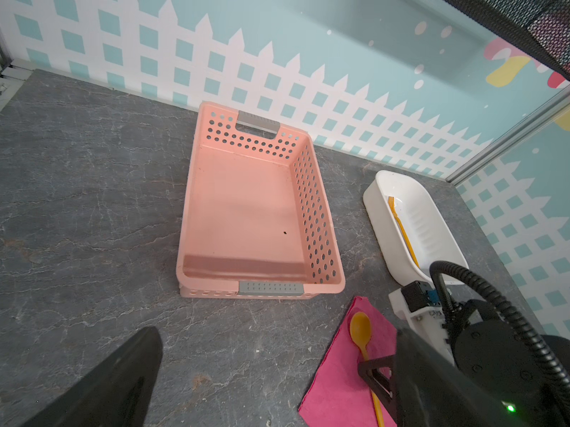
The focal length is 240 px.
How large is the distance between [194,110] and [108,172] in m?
0.248

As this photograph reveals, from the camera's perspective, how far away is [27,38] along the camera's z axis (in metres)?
0.383

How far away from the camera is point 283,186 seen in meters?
0.481

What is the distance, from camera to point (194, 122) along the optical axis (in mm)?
473

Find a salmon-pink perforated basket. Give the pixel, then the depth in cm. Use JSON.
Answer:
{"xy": [318, 206], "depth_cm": 40.1}

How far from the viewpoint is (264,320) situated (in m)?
0.335

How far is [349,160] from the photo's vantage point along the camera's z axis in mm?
639

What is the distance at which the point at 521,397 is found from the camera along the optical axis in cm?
17.2

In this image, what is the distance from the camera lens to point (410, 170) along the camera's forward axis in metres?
0.812

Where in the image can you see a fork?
[403, 233]

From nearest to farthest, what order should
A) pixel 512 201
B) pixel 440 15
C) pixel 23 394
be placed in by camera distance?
pixel 23 394, pixel 440 15, pixel 512 201

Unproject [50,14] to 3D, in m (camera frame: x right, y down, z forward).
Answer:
(-0.384, -0.304, 0.366)

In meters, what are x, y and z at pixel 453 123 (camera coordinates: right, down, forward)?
(0.471, -0.237, 0.680)

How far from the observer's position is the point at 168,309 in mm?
293

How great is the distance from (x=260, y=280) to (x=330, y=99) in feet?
1.402

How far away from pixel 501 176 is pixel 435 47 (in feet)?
1.569

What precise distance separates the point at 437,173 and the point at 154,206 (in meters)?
0.888

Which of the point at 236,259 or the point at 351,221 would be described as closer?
the point at 236,259

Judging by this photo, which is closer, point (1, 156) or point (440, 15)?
point (1, 156)

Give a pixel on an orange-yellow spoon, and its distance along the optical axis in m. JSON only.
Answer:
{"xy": [361, 329], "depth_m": 0.380}
